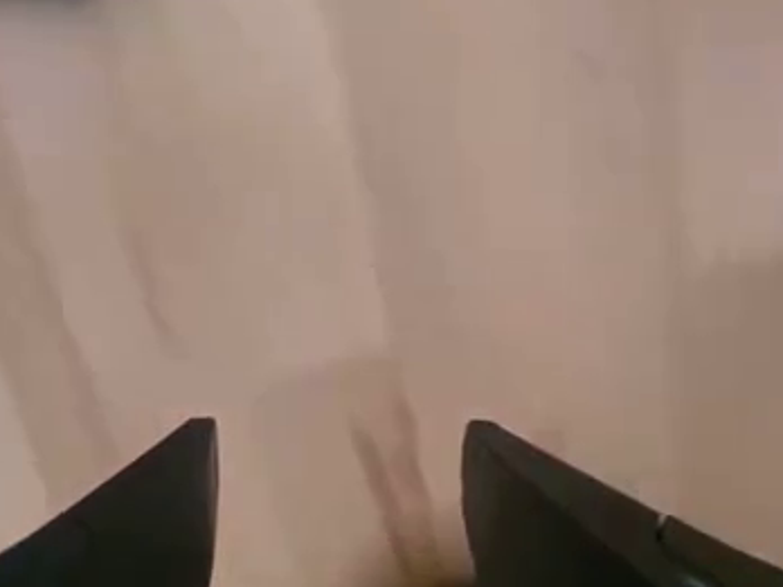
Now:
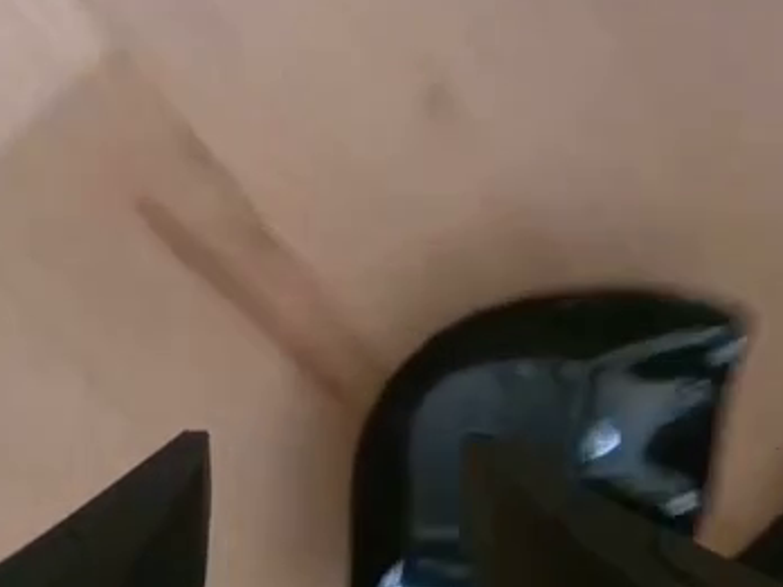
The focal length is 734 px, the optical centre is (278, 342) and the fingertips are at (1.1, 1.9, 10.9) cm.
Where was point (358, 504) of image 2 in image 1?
out of view
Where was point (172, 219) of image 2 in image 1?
[371, 444]
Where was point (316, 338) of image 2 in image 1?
[410, 531]
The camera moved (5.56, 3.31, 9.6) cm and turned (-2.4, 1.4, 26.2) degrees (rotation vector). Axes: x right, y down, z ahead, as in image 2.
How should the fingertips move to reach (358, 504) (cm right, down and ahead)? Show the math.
Same point in image 1: out of view, so can't triangulate
Estimated depth ~ 17.0 cm
Right of the camera = (x - centre x) * depth / focal length = (358 - 278) * 17.0 / 734 = 1.9 cm
Down from the camera = (y - centre y) * depth / focal length = (504 - 342) * 17.0 / 734 = 3.8 cm
Offset = (right, down, depth) - fingertips = (1.9, 3.8, 17.0) - (1.1, 1.9, 10.9) = (0.8, 1.9, 6.1) cm
If I closed now, would that point be between the fingertips? no
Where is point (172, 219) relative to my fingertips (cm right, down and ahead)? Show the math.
Same point in image 1: (371, 444)
Lens distortion: small
Without the rotation = (371, 444) rotated by (2.4, -1.4, -26.2) degrees = (381, 367)
Disparity in x = 381 - 172 = 209 px
Pixels from centre = 381 - 278 = 103 px
Depth = (focal length * move right - pixels from centre * move ahead) / disparity = (734 * 5.56 - 103 * 9.6) / 209 = (4081.04 - 988.8) / 209 = 3092.24 / 209 = 14.8 cm
Right of the camera = (x - centre x) * depth / focal length = (172 - 278) * 14.8 / 734 = -2.1 cm
Down from the camera = (y - centre y) * depth / focal length = (219 - 342) * 14.8 / 734 = -2.5 cm
Offset = (right, down, depth) - fingertips = (-2.1, -2.5, 14.8) - (1.1, 1.9, 10.9) = (-3.2, -4.4, 3.9) cm
If I closed now, would that point be between the fingertips? no
